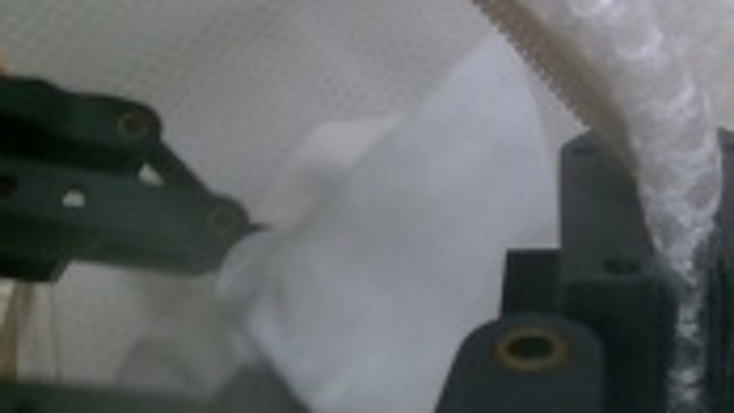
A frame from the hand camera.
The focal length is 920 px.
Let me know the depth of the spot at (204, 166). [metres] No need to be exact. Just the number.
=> 0.25
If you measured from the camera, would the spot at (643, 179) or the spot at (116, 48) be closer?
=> spot at (643, 179)
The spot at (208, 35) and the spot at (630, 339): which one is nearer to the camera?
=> spot at (630, 339)
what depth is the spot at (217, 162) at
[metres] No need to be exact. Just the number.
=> 0.25
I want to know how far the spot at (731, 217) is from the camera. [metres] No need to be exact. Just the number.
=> 0.08
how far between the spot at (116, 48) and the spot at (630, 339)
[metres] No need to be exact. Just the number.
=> 0.23
